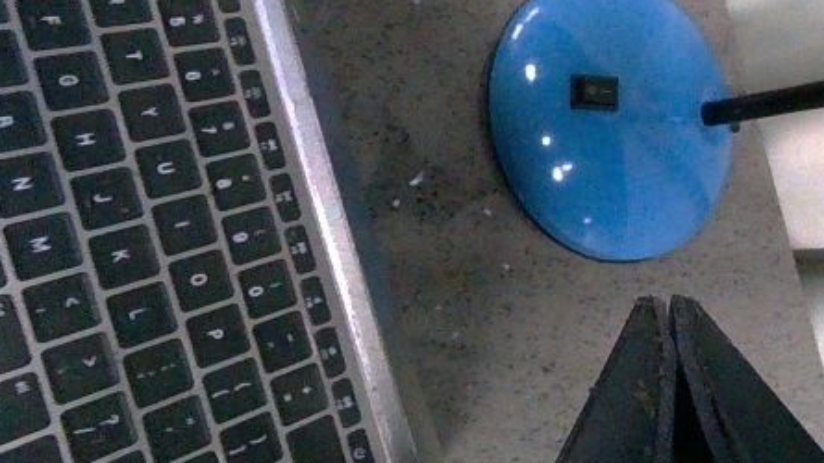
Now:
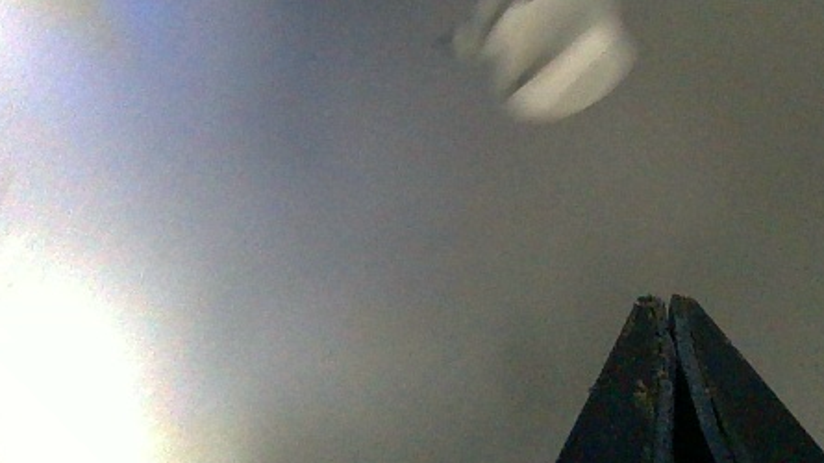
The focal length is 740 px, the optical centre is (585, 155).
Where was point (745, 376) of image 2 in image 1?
on the gripper
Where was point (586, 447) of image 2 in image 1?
on the gripper
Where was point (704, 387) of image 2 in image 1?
on the gripper
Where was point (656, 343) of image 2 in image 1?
on the gripper
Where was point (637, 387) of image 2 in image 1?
on the gripper
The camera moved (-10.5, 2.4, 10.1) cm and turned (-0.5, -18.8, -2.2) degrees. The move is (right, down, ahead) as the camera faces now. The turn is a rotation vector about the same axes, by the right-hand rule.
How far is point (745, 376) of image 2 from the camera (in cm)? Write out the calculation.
Match in image 1: it moves with the camera, so can't triangulate
Estimated depth ≈ 8.1 cm
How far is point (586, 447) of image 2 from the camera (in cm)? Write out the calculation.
Match in image 1: it moves with the camera, so can't triangulate
Estimated depth ≈ 7.0 cm
